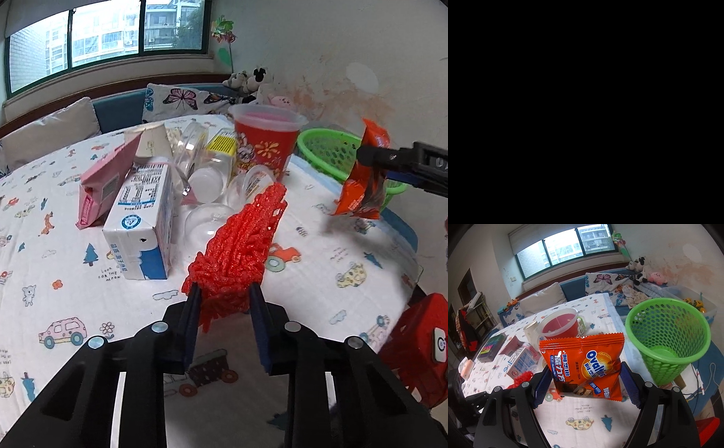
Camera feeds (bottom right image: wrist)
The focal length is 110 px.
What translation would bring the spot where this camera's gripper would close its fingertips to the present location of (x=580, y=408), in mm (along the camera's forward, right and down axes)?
(32, -12, 98)

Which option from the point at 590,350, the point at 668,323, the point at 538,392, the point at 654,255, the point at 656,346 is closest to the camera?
the point at 538,392

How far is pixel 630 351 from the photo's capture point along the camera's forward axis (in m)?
0.228

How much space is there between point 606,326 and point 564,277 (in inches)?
55.40

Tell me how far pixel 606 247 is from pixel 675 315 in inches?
80.91

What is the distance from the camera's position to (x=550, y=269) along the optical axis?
162.7 cm

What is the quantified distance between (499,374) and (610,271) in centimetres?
145.7

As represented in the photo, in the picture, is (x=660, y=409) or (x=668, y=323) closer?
(x=660, y=409)

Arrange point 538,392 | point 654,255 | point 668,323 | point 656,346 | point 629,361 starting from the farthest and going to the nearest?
point 654,255 → point 656,346 → point 668,323 → point 629,361 → point 538,392

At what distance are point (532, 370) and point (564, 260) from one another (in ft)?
6.926

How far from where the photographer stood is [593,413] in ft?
0.488

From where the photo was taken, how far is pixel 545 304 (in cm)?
116.1

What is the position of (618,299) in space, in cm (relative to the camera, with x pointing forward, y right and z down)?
(103.4, 33.5, -37.4)

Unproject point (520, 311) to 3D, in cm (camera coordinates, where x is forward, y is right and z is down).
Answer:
(121.4, -89.9, -32.9)

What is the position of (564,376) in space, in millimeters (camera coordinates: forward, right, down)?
(98, -22, 41)

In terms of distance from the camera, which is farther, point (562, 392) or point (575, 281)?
point (575, 281)

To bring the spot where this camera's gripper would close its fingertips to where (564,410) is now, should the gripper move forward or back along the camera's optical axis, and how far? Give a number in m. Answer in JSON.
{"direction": "forward", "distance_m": 0.033}

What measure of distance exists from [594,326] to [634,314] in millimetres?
135

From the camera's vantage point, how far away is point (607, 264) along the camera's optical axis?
4.294 feet

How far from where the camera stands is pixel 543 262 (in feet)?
5.387

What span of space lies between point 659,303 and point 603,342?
13.68 inches

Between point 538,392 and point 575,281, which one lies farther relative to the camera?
point 575,281

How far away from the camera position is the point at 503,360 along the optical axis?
0.349 metres

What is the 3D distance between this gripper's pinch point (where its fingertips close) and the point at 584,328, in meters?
0.210

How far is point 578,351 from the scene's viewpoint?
0.095 m

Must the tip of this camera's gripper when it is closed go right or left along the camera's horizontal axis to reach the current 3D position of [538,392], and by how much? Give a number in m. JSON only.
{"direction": "left", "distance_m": 0.039}

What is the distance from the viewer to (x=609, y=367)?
3.68 inches
